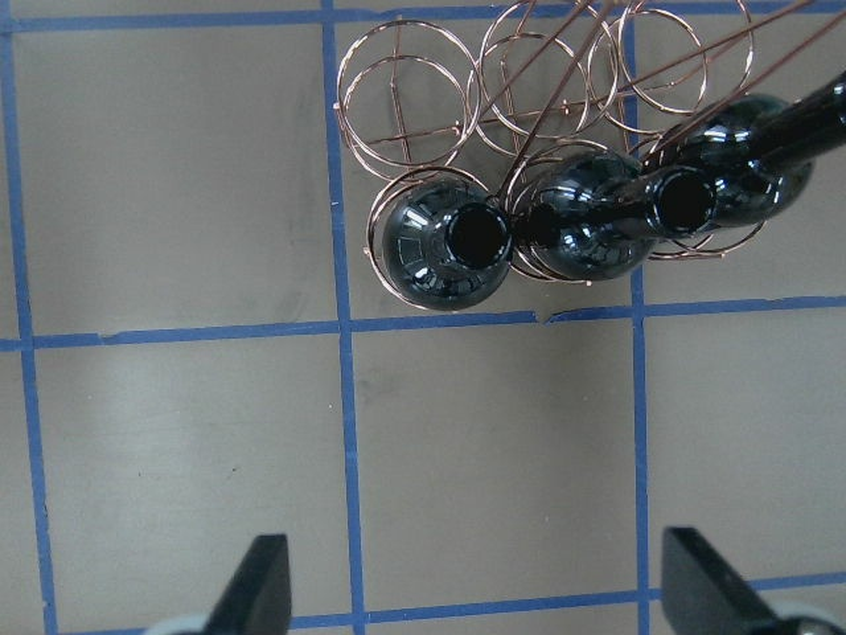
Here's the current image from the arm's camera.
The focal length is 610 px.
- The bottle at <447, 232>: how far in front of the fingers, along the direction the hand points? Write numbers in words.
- Three inches.
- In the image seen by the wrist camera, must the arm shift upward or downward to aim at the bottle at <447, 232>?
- Up.
